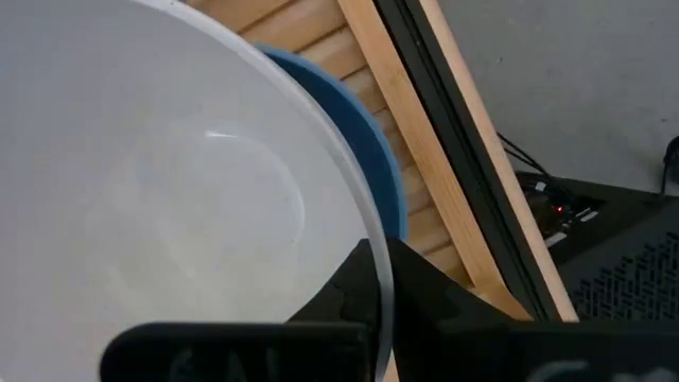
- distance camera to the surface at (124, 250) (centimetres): 13.6
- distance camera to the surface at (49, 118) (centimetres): 11.4
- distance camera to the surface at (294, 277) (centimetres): 13.0
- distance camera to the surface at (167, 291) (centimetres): 13.8
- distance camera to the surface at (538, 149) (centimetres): 98.4
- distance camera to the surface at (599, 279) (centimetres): 45.9
